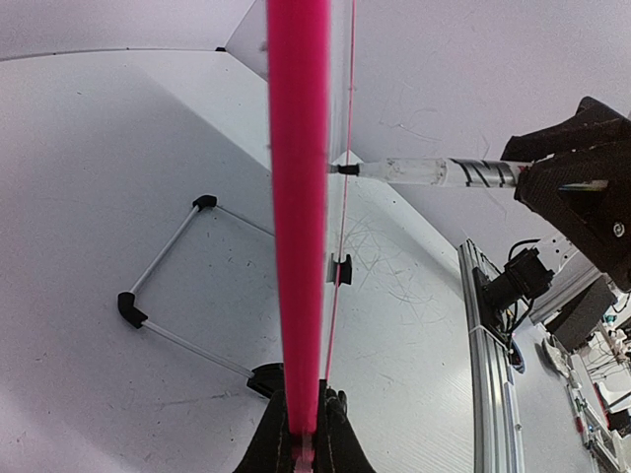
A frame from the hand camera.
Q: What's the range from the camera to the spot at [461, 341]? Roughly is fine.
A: 44 centimeters
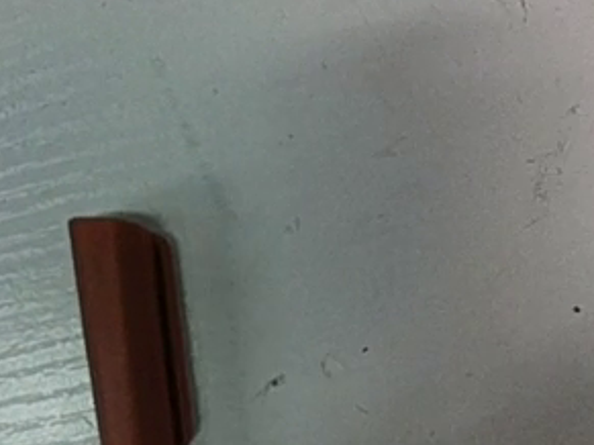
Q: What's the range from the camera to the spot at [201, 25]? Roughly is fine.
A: 11 centimeters
